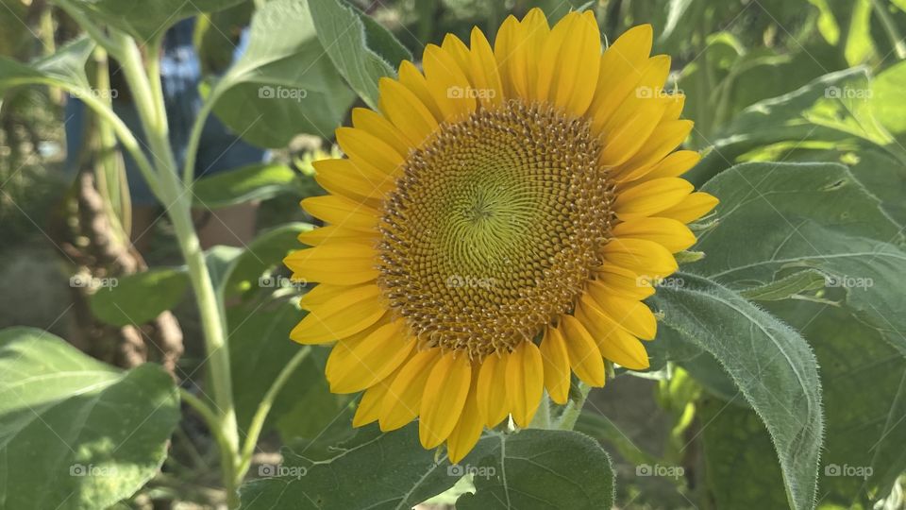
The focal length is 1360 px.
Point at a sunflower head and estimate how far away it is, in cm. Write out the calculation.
Location: (496, 229)
Edge pixels: (357, 425), (647, 28)
Size in the image = √((647 − 357)² + (425 − 28)²) = 492 px
Physical size ≈ 17.6 cm
Depth = focal length × physical size / size in the image = 1360 × 17.6 / 492 = 48.7 cm
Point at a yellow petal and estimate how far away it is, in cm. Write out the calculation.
Location: (620, 72)
Edge pixels: (594, 127), (644, 25)
Size in the image = √((644 − 594)² + (127 − 25)²) = 114 px
Physical size ≈ 4.0 cm
Depth = focal length × physical size / size in the image = 1360 × 4.0 / 114 = 47.7 cm
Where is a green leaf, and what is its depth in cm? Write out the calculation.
Location: (800, 120)
Edge pixels: (693, 169), (870, 97)
Size in the image = √((870 − 693)² + (169 − 97)²) = 191 px
Physical size ≈ 8.0 cm
Depth = focal length × physical size / size in the image = 1360 × 8.0 / 191 = 57.0 cm
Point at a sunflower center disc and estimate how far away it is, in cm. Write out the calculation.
Location: (494, 228)
Edge pixels: (418, 337), (571, 118)
Size in the image = √((571 − 418)² + (337 − 118)²) = 267 px
Physical size ≈ 9.6 cm
Depth = focal length × physical size / size in the image = 1360 × 9.6 / 267 = 48.9 cm
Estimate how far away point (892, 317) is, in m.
0.459
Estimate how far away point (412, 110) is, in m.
0.495
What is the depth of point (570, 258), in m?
0.471
